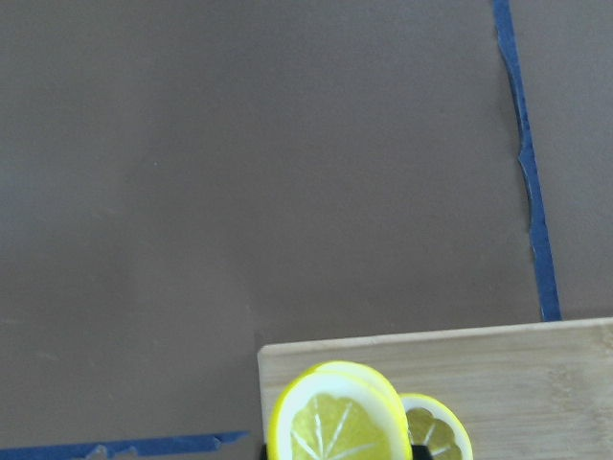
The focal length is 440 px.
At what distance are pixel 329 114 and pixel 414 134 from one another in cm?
5.3

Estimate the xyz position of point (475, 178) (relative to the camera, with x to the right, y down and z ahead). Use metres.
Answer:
(0.098, -0.029, 0.259)

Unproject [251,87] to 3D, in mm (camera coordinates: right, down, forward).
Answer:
(-36, -89, 280)

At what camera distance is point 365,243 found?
0.263 m

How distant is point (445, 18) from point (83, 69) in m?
0.235

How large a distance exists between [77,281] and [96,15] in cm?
17.7

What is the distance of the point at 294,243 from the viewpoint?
0.878 feet

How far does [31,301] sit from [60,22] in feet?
0.616

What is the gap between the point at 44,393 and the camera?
277 mm

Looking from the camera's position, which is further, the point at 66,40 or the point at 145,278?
the point at 66,40

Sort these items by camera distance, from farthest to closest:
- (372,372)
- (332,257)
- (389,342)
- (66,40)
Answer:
(66,40) > (332,257) > (389,342) > (372,372)

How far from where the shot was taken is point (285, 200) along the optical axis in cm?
27.1

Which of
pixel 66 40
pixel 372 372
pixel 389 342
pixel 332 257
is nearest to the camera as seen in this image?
pixel 372 372

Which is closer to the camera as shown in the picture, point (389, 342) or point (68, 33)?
point (389, 342)

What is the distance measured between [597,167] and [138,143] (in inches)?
10.90

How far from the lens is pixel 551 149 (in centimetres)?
25.6

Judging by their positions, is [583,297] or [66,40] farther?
[66,40]

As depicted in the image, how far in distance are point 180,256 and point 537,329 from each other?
0.208m

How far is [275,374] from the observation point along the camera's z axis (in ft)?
0.805

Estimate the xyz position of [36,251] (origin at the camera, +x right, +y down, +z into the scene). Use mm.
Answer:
(-175, 15, 286)

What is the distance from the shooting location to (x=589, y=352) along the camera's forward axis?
0.229 meters

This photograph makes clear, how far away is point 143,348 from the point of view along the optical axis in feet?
0.893

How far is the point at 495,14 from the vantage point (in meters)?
0.266
